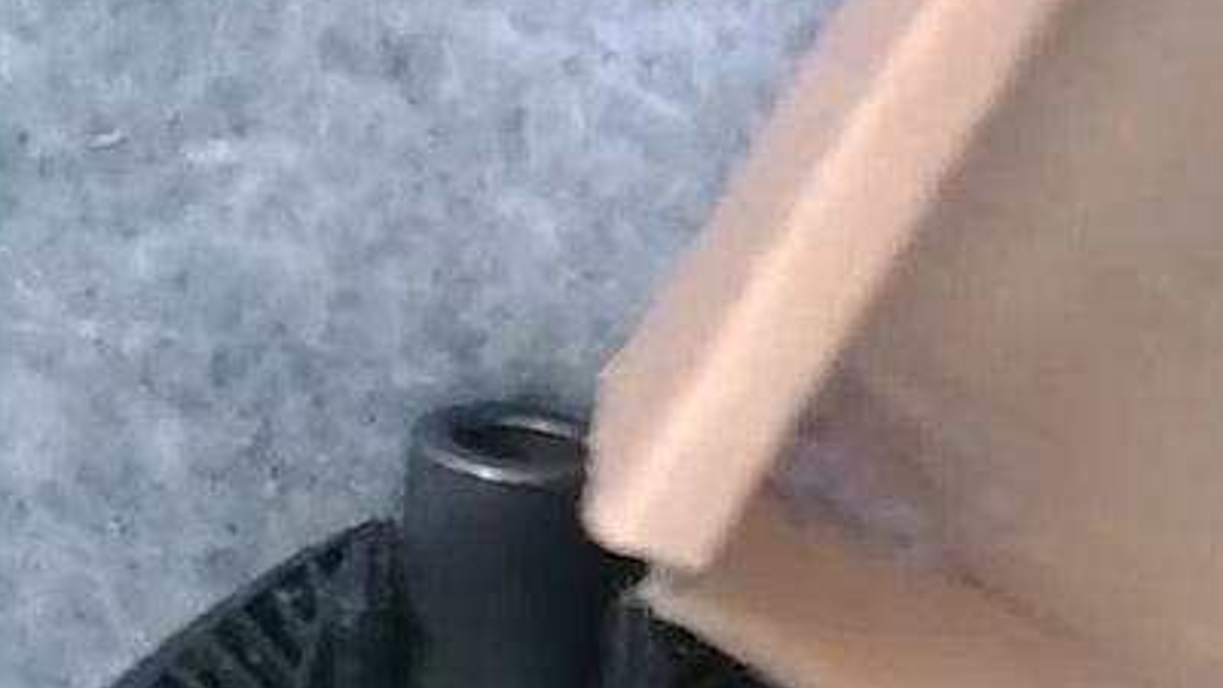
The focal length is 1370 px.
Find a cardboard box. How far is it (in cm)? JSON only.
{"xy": [1053, 261], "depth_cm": 13.4}
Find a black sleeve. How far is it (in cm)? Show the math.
Position in the image: (487, 671)
Edge pixels: (394, 622), (610, 644)
Size in the image = √((610 - 394)² + (644 - 622)²) = 217 px
Physical size ≈ 2.0 cm
Depth = focal length × physical size / size in the image = 1370 × 2.0 / 217 = 12.6 cm
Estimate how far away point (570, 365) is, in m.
0.14
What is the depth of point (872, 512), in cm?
14.1
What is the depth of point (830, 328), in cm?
8.8
